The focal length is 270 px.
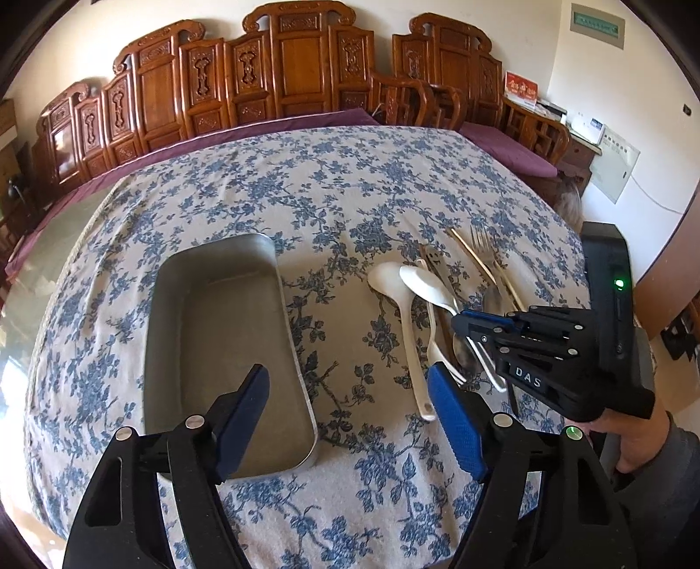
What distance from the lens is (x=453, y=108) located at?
27.33 inches

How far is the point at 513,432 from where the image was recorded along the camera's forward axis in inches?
2.44

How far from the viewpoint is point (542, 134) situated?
3.000 feet

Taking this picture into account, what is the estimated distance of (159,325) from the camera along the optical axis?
0.192 meters

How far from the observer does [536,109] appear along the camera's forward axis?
1.091 meters

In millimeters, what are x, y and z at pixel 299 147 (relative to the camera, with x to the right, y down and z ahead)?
(-107, -322, 506)

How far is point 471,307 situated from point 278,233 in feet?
0.812

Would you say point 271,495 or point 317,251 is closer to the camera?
point 271,495

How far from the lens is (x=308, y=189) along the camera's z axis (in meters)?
0.392

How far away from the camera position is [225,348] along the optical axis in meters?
0.226

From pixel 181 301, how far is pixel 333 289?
163 mm

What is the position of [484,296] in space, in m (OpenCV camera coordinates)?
(0.150, -0.001, 0.275)

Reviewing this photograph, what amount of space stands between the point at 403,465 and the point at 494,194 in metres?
0.469

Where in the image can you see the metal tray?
(285,335)

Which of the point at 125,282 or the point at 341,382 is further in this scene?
the point at 125,282

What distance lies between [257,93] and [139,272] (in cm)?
111.1

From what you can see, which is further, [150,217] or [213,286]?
[150,217]

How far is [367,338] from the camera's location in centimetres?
24.1
